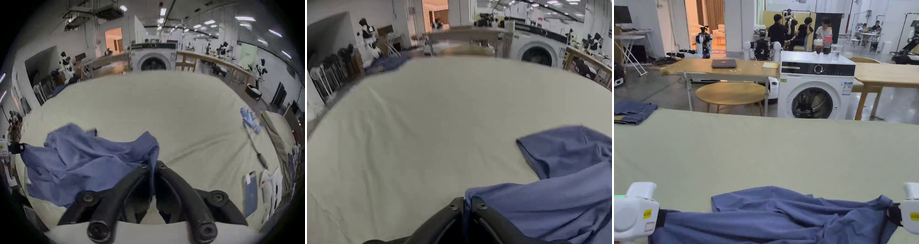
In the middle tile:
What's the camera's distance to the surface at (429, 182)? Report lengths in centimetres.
19.8 centimetres.
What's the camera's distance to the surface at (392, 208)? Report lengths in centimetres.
16.1 centimetres.
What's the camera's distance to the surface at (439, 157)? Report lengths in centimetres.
23.4 centimetres.
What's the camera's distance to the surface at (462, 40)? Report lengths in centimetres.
119.2 centimetres.
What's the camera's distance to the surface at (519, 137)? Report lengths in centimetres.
25.8 centimetres.
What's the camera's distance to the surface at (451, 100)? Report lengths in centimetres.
37.6 centimetres.
